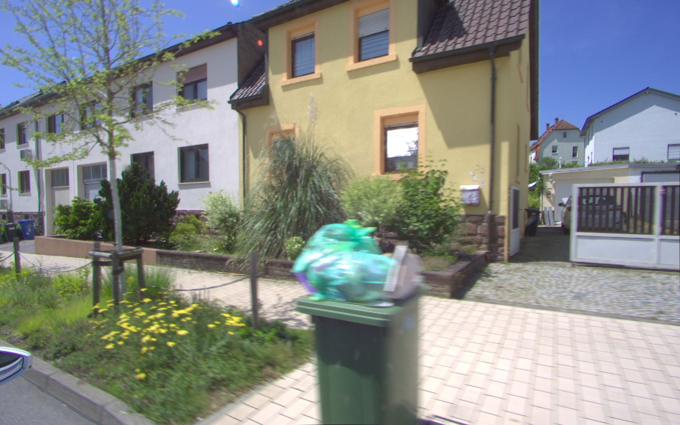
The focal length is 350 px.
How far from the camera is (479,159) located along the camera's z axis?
7.76 meters

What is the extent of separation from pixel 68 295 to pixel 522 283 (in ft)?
24.9

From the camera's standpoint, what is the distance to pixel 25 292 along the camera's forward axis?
20.1ft

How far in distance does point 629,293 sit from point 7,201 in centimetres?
3062

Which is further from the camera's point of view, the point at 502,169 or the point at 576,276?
the point at 502,169

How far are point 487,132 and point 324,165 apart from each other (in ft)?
12.3

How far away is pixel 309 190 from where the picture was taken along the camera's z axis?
7.57 metres

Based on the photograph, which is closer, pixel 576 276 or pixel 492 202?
pixel 576 276

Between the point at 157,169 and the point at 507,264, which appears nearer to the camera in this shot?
the point at 507,264

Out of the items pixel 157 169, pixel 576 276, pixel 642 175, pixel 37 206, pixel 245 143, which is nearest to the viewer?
pixel 576 276

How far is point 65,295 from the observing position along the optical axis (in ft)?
19.5

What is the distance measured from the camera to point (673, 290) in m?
5.35

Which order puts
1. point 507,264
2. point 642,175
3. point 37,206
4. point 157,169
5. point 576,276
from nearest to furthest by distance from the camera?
point 576,276 → point 507,264 → point 157,169 → point 642,175 → point 37,206

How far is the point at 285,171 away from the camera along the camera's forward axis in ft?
26.5

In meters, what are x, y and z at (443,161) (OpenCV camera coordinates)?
(2.43, -1.30, 8.18)

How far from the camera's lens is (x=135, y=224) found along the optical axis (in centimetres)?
1038

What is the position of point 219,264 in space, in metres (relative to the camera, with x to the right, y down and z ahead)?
(-2.71, 0.99, 7.82)

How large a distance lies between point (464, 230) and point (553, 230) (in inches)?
370

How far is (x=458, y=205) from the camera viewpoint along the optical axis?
657 centimetres

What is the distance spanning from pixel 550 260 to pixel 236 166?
949cm

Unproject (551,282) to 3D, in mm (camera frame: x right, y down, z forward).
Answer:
(3661, 1061, 6031)

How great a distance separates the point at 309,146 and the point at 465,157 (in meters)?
3.59

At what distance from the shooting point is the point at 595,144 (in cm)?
3873
